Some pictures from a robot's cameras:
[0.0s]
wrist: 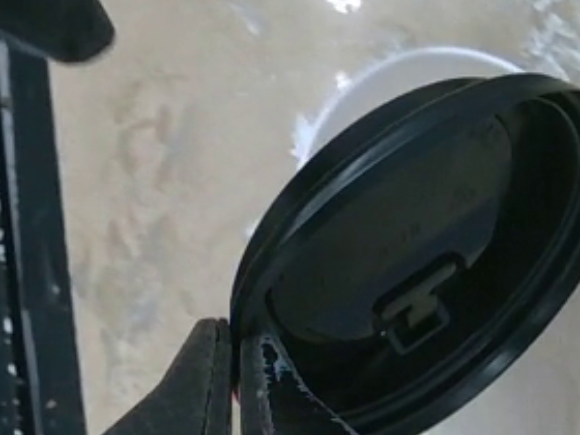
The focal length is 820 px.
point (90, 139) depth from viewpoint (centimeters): 42.4
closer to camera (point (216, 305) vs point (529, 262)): point (529, 262)
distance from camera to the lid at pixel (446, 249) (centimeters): 18.4
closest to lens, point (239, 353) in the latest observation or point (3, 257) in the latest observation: point (239, 353) in the latest observation
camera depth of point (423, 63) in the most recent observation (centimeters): 35.8
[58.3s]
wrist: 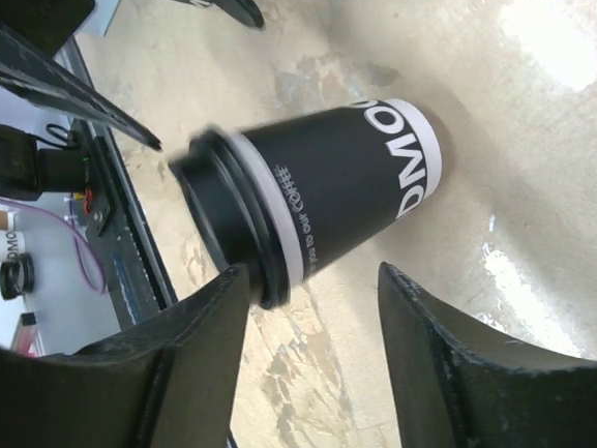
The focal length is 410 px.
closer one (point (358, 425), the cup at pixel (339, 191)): cup at pixel (339, 191)
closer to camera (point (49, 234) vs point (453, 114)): point (453, 114)
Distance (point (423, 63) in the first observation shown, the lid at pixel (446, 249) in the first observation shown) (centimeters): 19.0
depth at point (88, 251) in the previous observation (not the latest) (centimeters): 42.0
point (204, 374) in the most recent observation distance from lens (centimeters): 9.3
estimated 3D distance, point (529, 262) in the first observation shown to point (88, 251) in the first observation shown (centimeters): 28.0
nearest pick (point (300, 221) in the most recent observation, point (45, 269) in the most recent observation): point (300, 221) in the most recent observation
